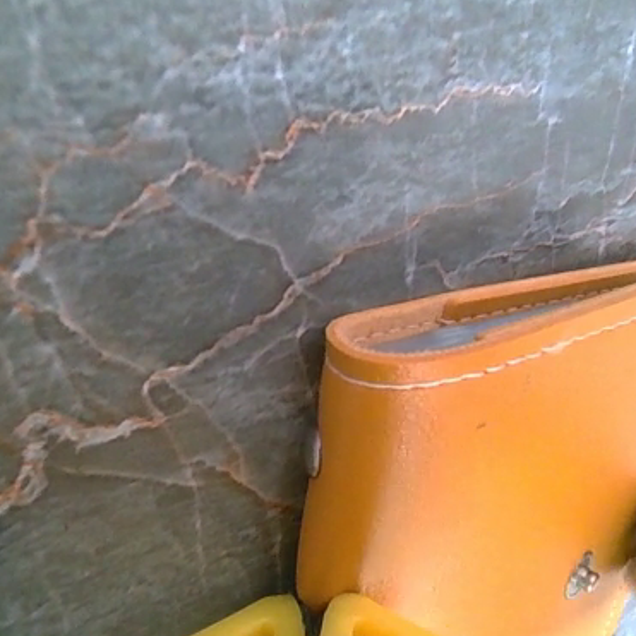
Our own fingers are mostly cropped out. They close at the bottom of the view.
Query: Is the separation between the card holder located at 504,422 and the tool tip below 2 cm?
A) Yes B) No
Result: B
